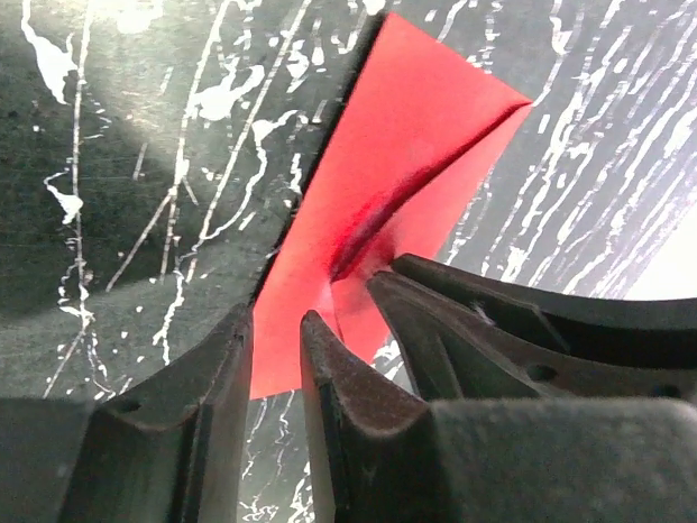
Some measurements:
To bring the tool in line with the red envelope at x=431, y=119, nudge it right.
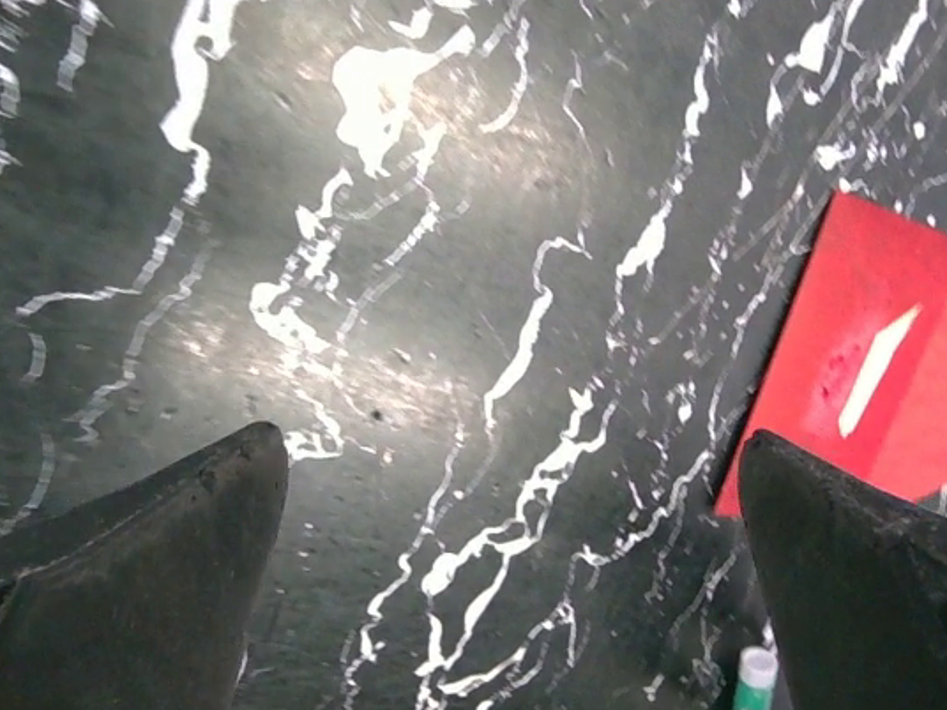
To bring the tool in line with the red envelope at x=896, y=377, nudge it right.
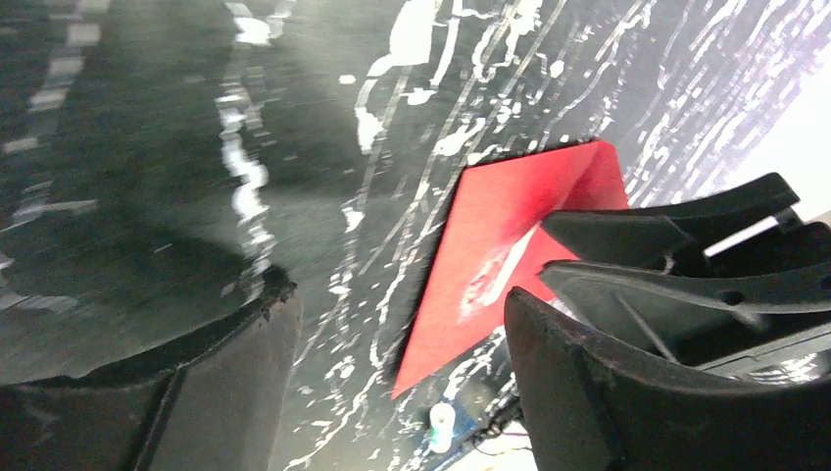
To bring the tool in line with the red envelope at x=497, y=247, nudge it right.
